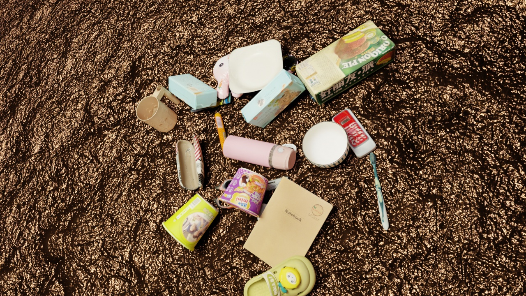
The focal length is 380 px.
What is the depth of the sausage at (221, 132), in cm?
111.5
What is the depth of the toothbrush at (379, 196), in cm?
89.0
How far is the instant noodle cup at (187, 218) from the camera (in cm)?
101.3
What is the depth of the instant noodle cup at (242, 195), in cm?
96.1
